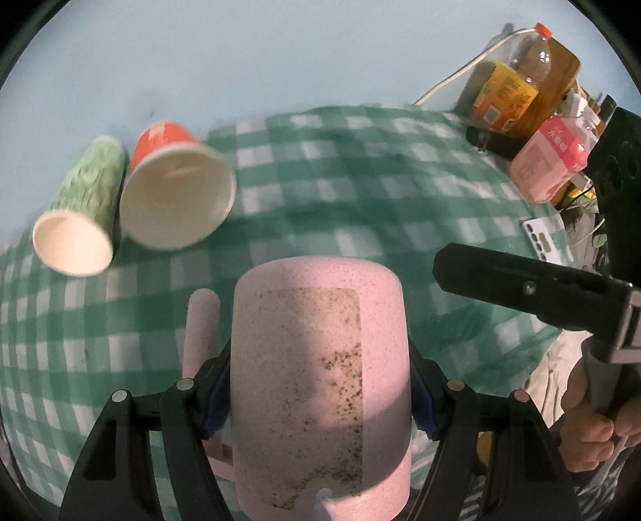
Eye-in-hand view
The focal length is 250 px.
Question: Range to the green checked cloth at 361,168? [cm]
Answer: 23.9 cm

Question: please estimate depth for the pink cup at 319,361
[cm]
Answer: 6.0 cm

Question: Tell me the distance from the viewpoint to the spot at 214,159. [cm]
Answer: 14.2 cm

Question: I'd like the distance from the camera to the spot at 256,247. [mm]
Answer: 192 mm

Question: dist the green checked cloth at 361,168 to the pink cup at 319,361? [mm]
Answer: 224 mm

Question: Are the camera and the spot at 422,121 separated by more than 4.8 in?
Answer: yes

